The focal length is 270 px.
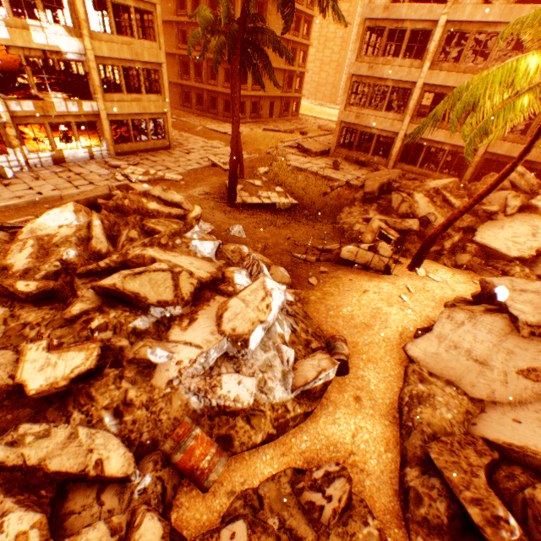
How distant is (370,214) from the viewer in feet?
46.8

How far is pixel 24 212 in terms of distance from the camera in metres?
11.6

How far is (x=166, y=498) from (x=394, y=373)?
5.30m

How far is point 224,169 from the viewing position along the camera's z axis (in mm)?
19328

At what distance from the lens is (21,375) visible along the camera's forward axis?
429 centimetres

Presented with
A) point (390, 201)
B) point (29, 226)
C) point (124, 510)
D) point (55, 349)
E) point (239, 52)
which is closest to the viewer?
point (124, 510)

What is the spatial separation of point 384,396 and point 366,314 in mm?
2436

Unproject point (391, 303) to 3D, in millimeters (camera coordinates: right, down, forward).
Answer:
(3777, 1013, 8422)

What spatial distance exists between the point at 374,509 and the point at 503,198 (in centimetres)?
1718

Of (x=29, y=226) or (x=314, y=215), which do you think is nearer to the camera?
(x=29, y=226)

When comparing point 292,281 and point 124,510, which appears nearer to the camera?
point 124,510

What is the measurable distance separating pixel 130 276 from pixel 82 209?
483 cm

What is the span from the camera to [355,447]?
5.08 meters

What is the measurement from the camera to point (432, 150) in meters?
24.9

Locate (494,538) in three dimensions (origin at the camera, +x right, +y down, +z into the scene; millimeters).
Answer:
(2764, 3307, 3344)

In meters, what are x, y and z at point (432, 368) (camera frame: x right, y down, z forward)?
(3.85, 2.35, 6.44)

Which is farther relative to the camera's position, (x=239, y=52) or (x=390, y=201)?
(x=390, y=201)

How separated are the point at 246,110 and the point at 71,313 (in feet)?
118

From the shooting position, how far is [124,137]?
2022 centimetres

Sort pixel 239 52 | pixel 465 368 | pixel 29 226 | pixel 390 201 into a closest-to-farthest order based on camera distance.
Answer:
pixel 465 368, pixel 29 226, pixel 239 52, pixel 390 201

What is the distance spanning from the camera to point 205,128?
29891 millimetres

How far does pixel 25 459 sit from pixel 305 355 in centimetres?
482

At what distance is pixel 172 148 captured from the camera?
22312 mm
